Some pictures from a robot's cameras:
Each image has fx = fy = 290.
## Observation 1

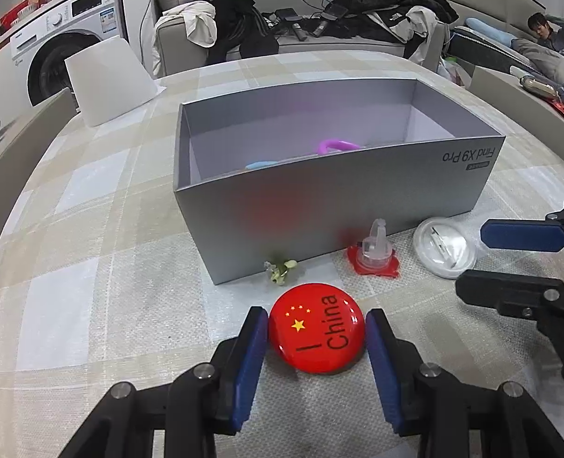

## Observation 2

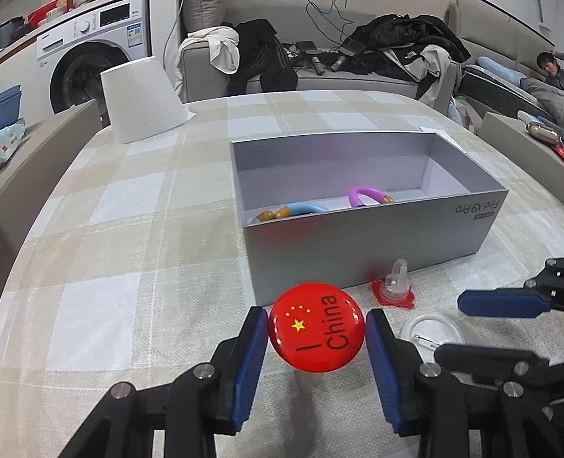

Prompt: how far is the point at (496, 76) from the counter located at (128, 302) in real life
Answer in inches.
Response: ~93.6 in

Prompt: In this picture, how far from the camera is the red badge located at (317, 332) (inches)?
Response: ~4.5 in

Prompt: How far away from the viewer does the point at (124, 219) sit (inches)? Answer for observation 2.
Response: ~9.3 in

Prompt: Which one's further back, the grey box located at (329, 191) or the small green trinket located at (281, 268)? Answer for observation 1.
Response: The small green trinket

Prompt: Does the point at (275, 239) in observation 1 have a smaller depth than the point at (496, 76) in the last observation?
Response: Yes

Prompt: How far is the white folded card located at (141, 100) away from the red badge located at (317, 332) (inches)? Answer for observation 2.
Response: ~15.7 in

